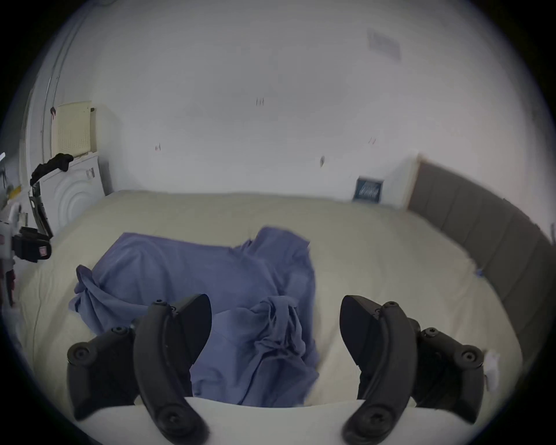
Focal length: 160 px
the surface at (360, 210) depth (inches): 27.8
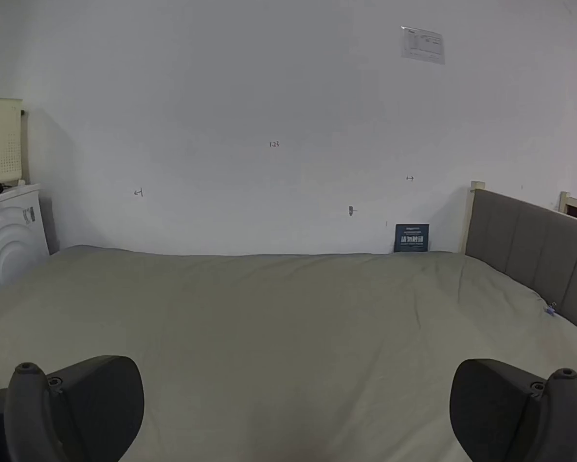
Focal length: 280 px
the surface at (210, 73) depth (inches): 40.7
